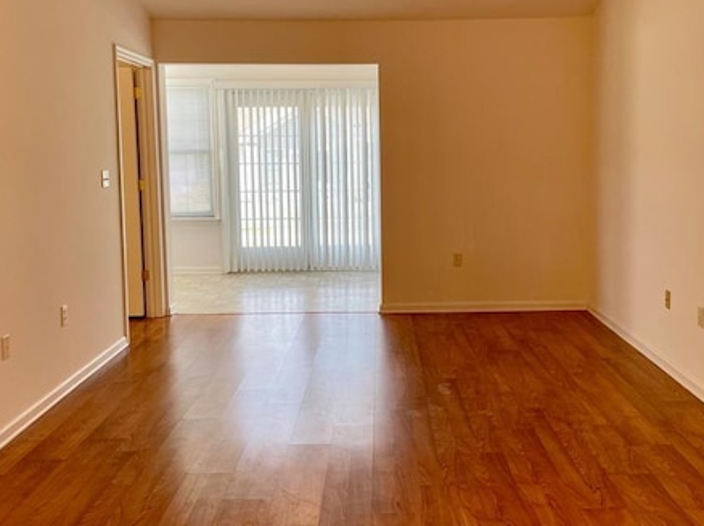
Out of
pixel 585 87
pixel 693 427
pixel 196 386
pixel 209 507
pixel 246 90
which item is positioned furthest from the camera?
pixel 246 90

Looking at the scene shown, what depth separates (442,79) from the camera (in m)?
4.49

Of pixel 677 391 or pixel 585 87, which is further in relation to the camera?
pixel 585 87

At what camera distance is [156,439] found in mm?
2716

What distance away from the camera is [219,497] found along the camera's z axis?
221 cm

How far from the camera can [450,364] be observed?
3.53m

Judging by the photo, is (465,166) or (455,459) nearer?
(455,459)

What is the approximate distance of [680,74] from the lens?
117 inches

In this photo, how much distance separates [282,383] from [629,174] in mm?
2567

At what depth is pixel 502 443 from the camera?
2.50 m

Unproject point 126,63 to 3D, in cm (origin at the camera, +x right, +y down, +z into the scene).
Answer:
(-161, -143, 427)

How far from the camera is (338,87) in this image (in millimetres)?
6475

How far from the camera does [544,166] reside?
4549 mm

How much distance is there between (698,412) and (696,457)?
19.5 inches

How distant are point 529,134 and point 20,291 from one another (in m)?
3.55

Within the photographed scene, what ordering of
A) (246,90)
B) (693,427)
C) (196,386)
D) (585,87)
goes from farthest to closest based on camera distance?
(246,90), (585,87), (196,386), (693,427)

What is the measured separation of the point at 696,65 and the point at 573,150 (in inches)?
67.5

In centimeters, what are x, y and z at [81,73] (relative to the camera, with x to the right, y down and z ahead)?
(-155, -110, 347)

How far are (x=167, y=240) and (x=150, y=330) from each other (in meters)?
0.75

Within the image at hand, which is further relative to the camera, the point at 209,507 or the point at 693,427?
the point at 693,427

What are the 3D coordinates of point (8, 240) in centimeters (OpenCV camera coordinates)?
(-154, -11, 280)

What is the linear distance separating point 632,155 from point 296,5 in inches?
102

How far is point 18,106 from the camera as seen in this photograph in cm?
285
